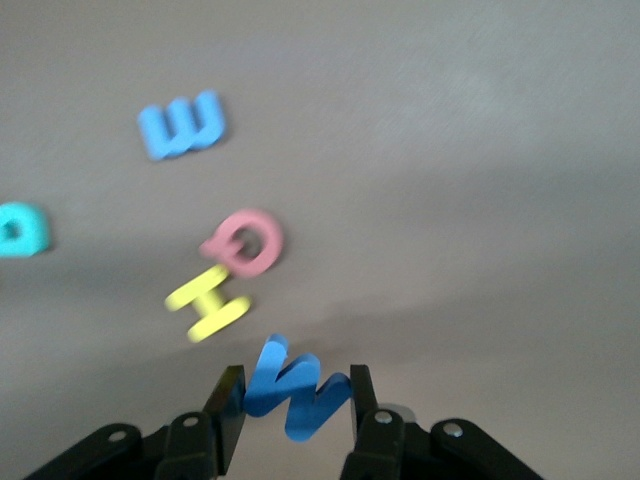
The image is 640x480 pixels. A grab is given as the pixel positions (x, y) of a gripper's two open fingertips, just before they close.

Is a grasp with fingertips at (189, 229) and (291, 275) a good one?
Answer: Yes

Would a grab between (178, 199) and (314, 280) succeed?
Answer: Yes

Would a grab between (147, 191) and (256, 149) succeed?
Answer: No

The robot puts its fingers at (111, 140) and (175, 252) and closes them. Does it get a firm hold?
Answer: No

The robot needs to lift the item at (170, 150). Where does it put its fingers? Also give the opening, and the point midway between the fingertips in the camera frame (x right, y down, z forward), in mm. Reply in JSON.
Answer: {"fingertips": [[172, 79], [199, 173]], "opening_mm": 46, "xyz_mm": [-67, -56, 190]}

